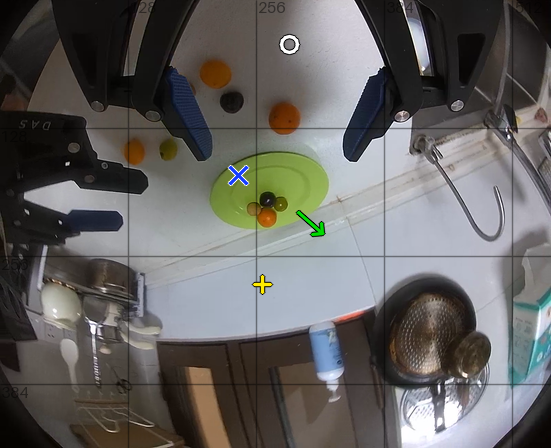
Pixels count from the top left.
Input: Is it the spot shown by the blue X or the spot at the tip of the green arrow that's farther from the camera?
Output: the spot at the tip of the green arrow
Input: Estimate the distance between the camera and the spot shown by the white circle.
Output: 7.0 inches
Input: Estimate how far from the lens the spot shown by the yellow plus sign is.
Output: 18.5 inches
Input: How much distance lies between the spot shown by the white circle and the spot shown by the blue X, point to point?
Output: 8.2 inches
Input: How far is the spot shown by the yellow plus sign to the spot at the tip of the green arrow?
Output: 7.1 inches
